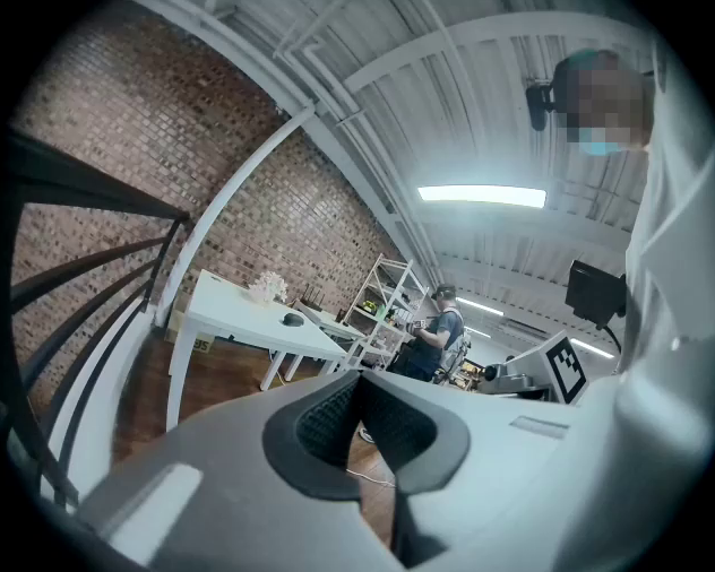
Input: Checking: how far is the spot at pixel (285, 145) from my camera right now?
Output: 133.0 centimeters
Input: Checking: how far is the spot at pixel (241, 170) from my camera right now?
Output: 106.5 centimeters
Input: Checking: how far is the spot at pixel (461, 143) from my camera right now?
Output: 125.1 centimeters
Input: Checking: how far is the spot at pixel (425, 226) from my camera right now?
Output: 295.1 centimeters
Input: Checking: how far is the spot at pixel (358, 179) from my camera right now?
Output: 200.8 centimeters
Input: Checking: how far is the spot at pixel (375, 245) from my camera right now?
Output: 262.6 centimeters
